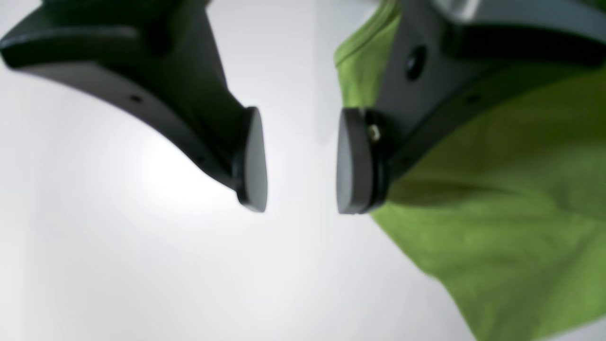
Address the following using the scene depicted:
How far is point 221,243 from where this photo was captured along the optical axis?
187 millimetres

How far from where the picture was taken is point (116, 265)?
20.4cm

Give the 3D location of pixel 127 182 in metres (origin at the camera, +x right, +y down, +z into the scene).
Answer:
(-0.137, 0.009, 0.201)

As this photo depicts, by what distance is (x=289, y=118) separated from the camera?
175mm

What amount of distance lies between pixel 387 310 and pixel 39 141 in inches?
12.20

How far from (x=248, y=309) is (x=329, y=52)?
18.8 centimetres

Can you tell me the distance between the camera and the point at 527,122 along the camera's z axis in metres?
0.136

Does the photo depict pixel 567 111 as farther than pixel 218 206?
No

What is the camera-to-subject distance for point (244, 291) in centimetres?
18.3

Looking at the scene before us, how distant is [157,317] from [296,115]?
18.6 centimetres

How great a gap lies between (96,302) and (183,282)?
8.4cm

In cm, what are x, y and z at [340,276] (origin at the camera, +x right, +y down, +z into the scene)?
(2.5, 7.1, 17.1)

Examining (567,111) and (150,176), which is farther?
(150,176)

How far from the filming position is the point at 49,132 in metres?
0.216

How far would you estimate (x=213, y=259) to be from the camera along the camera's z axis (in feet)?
0.616

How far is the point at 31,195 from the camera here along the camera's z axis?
22.1 centimetres

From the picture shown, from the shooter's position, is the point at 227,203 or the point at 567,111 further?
the point at 227,203

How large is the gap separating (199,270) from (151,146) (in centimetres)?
10.1

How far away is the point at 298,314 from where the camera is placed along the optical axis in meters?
0.177

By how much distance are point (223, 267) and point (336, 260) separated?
8.3cm

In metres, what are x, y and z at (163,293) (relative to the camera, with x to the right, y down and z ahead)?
(-0.106, 0.093, 0.196)
